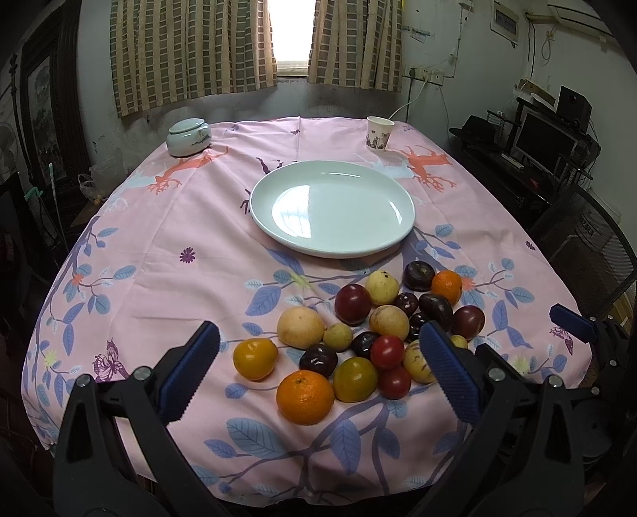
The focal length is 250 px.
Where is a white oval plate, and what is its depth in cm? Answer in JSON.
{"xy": [321, 208], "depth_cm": 39.1}
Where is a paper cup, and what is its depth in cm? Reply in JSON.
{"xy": [379, 128], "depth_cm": 54.2}
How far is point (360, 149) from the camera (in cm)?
59.2
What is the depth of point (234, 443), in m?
0.147
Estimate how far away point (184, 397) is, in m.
0.069
